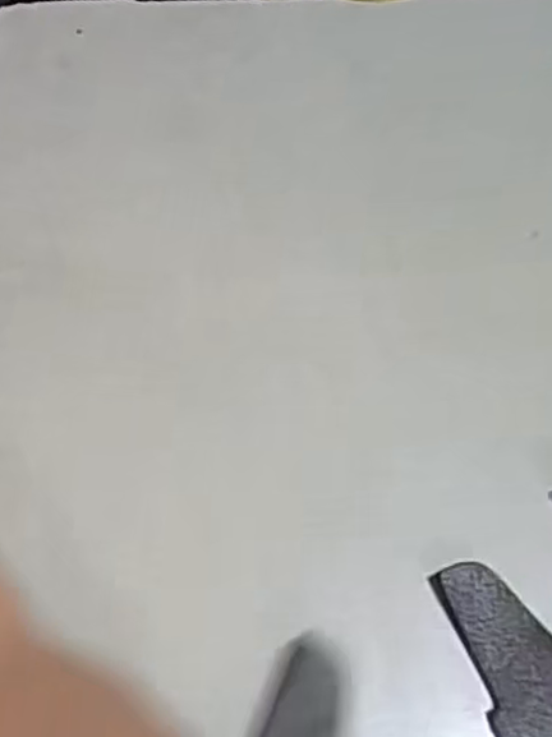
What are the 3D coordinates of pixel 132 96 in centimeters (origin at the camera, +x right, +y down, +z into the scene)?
(-6.9, -13.1, 38.4)

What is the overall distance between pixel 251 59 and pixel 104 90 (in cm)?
8.2

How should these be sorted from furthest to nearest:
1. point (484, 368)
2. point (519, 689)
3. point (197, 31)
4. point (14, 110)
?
point (197, 31), point (14, 110), point (484, 368), point (519, 689)

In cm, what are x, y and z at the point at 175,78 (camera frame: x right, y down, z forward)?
(-5.0, -14.5, 39.9)

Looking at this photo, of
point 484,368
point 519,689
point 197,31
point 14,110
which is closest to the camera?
point 519,689

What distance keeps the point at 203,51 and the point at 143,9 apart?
0.04 meters

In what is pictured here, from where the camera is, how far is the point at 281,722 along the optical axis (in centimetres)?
25.4

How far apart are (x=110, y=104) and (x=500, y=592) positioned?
10.49 inches

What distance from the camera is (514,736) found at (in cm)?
25.8

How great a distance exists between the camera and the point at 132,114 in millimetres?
380

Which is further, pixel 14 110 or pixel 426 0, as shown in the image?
pixel 426 0

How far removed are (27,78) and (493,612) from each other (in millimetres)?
303

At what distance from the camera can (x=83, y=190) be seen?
35.3 centimetres

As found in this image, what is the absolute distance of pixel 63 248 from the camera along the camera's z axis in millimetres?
334

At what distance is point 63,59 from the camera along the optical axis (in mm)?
390

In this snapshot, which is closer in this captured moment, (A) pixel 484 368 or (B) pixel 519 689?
(B) pixel 519 689

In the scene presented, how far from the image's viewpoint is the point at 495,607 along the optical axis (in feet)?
0.90

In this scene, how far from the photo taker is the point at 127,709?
0.20 meters

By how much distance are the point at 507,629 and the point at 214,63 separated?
0.953 feet

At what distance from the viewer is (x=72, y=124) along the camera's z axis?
1.212 feet

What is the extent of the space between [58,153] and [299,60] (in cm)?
14.3

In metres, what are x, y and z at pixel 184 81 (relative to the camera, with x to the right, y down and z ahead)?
(-0.046, -0.144, 0.400)

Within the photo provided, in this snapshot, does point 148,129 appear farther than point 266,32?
No
